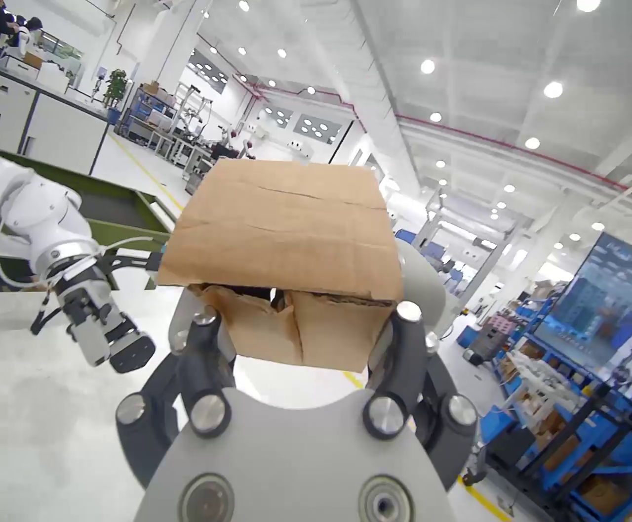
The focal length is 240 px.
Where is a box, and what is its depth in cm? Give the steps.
Location: (310, 233)
Endpoints: (166, 248), (400, 273)
Size in pixels = sqrt((400 - 166)^2 + (273 - 248)^2) = 235 px
Actual size ≈ 8.1 cm
Depth = focal length * actual size / size in pixels = 240 * 8.1 / 235 = 8.3 cm
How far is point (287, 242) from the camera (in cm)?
8.4
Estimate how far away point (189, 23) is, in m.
4.534
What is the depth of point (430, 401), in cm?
7.3
